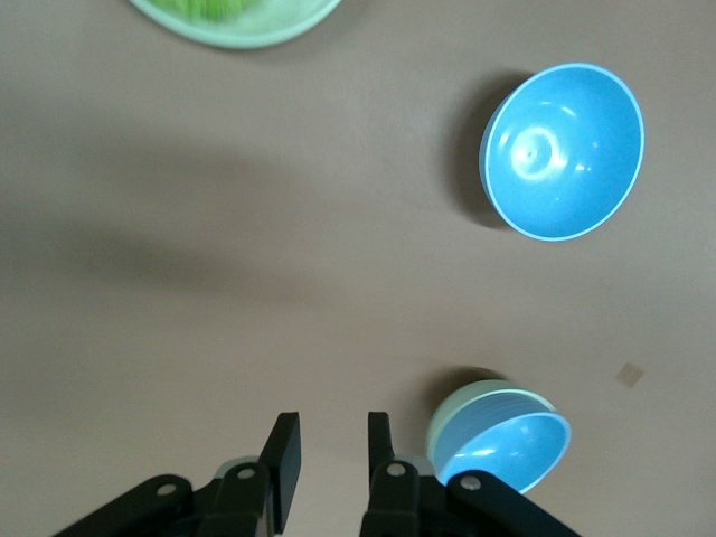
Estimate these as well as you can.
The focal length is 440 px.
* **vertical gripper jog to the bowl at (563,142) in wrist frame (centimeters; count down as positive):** -15.5
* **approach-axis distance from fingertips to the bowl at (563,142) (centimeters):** 21.9
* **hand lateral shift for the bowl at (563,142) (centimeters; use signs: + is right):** 18.2
